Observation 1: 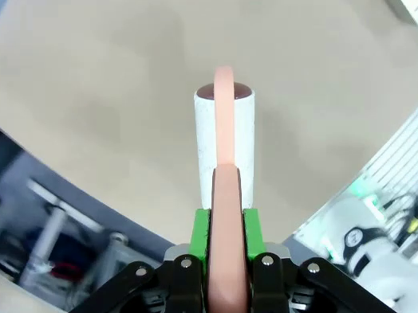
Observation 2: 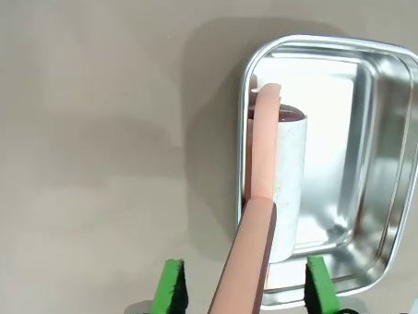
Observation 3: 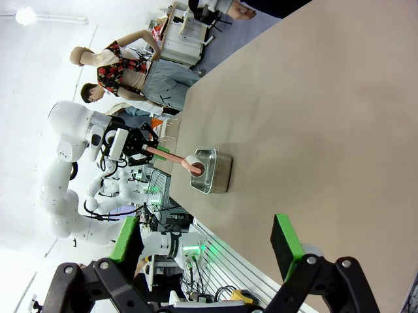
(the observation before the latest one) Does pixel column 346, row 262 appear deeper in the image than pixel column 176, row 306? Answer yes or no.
Yes.
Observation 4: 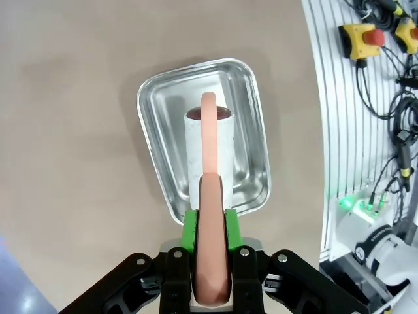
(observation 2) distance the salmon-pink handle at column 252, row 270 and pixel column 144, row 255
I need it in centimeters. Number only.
14.9
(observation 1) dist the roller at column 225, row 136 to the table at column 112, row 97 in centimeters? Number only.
25.3
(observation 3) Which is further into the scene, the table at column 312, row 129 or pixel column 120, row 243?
table at column 312, row 129
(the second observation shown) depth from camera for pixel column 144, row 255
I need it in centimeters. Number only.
25.4
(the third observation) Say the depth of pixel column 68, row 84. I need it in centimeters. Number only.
389.8
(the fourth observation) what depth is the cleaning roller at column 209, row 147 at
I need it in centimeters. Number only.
17.3
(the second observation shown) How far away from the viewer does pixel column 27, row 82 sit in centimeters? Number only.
20.0
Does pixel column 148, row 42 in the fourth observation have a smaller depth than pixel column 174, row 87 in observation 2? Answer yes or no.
No.
